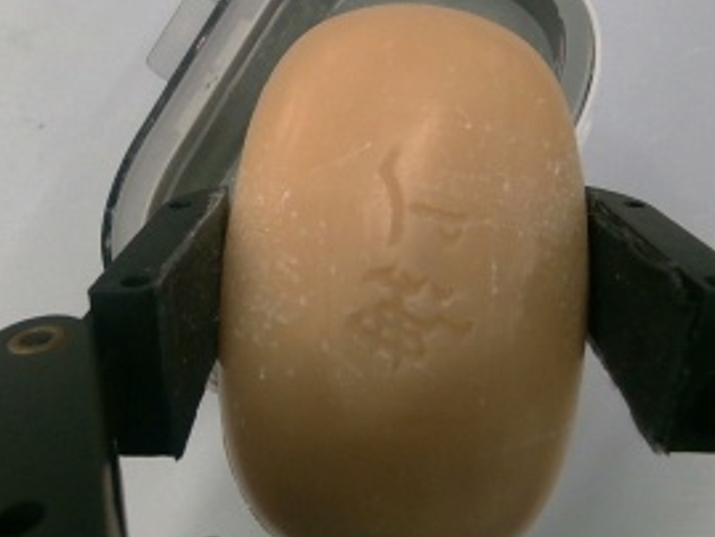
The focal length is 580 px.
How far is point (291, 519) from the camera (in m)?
0.080
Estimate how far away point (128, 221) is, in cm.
11.8
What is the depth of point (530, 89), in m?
0.087
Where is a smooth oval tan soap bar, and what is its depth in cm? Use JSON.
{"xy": [400, 315], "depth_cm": 7.5}
